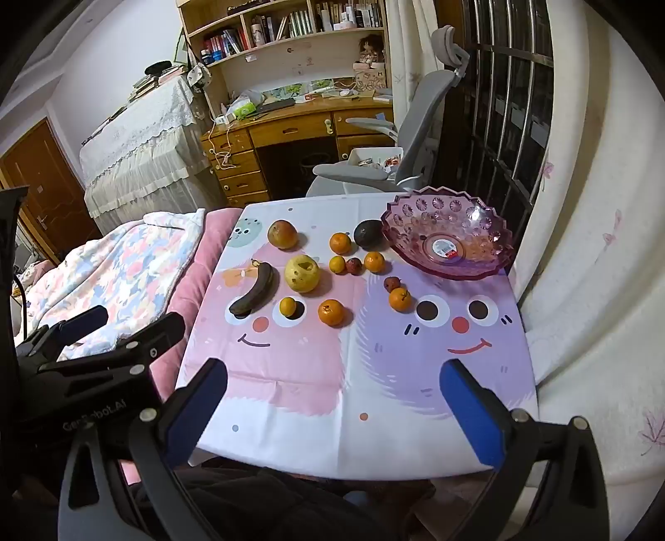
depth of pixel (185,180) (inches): 54.9
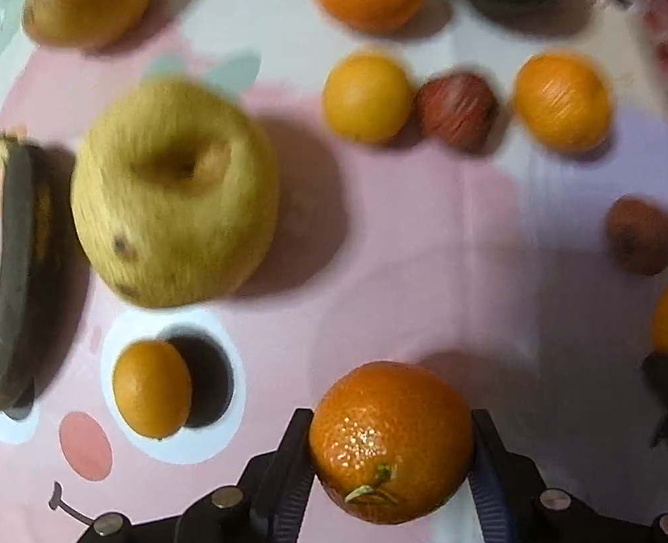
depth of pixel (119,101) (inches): 4.0
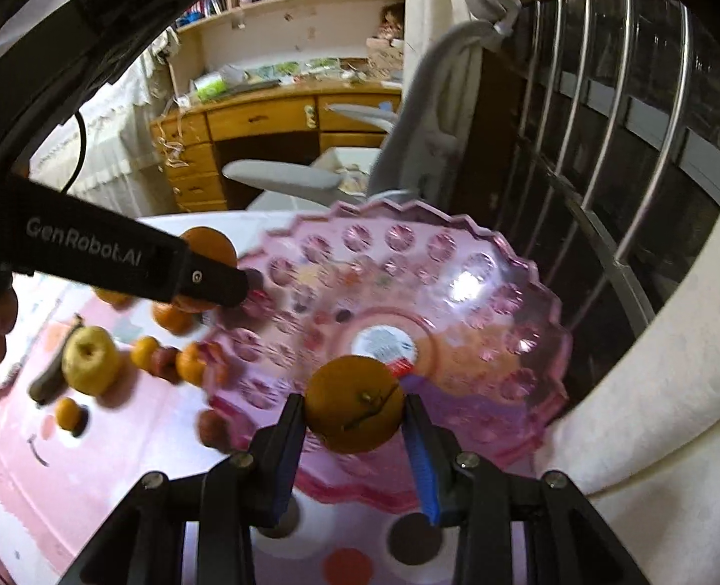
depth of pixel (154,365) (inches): 9.0
